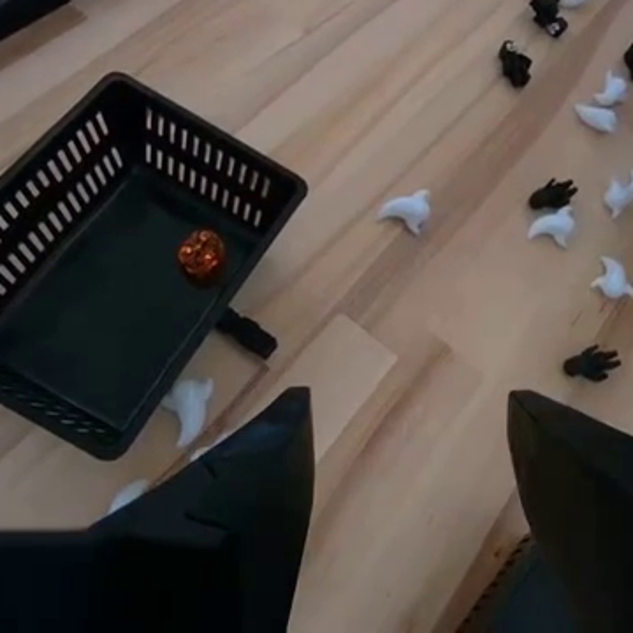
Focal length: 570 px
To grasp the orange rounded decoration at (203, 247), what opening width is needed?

I'd put it at 2.4 centimeters.

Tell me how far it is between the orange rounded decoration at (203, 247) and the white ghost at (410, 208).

Looks like 12.5 centimeters.

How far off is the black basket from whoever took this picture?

I'd say 28.3 centimeters.

